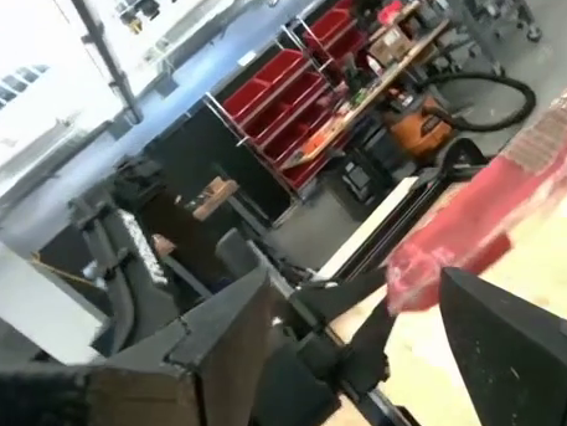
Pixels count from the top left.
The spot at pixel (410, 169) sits 292.9 cm from the camera.
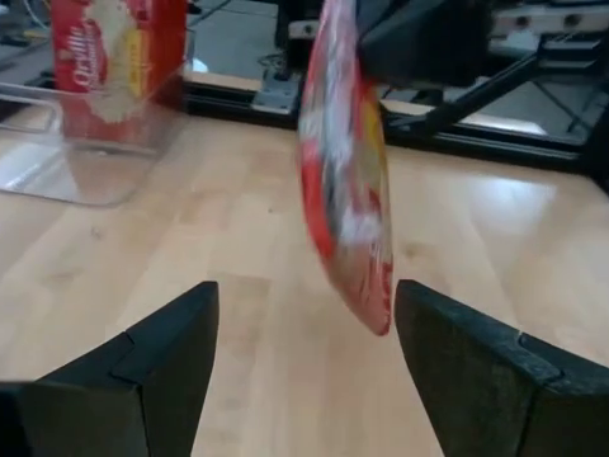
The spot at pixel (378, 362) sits 26.7 cm from the camera.
